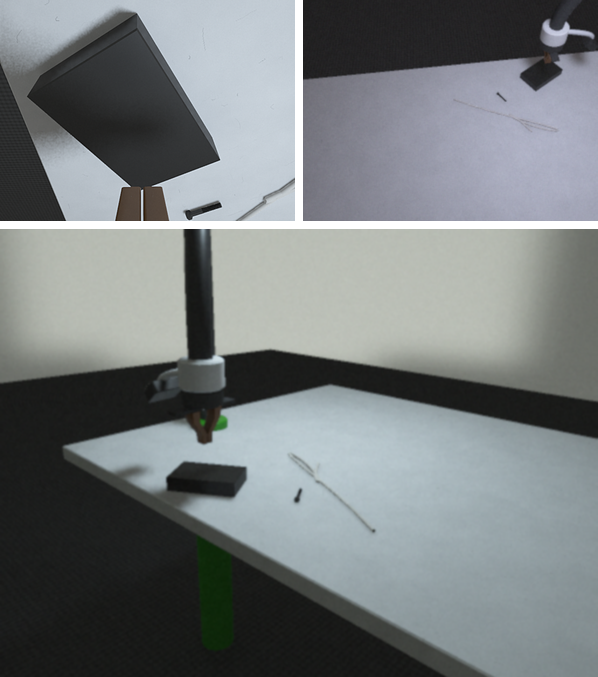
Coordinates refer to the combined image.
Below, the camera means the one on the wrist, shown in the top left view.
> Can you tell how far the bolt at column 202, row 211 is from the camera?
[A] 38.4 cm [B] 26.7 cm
B
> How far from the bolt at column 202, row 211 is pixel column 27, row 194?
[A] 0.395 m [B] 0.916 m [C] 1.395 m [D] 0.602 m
C
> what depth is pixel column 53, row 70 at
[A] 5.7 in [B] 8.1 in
A
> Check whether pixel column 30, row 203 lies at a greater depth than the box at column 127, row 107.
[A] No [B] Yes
B
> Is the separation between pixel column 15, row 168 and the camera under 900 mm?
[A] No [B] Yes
A
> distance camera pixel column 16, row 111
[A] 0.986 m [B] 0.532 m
A
